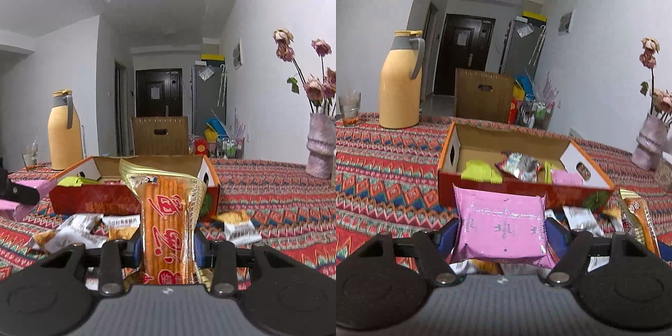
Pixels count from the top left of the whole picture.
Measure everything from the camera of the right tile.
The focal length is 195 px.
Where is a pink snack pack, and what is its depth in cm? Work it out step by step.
Location: (502, 223)
Edges: (460, 224), (544, 228)
Span in pixels = √((544 − 460)² + (228 − 224)²) = 84 px
Actual span ≈ 6.2 cm
Depth = focal length × actual span ÷ span in pixels = 195 × 6.2 ÷ 84 = 14.4 cm
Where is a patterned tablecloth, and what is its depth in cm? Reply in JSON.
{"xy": [376, 169], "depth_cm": 34.5}
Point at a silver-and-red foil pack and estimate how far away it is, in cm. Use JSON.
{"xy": [521, 166], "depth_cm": 40.8}
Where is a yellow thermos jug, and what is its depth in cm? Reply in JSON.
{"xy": [401, 83], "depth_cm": 46.3}
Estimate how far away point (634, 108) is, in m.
0.922
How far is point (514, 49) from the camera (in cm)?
258.0
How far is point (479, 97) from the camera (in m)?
1.150
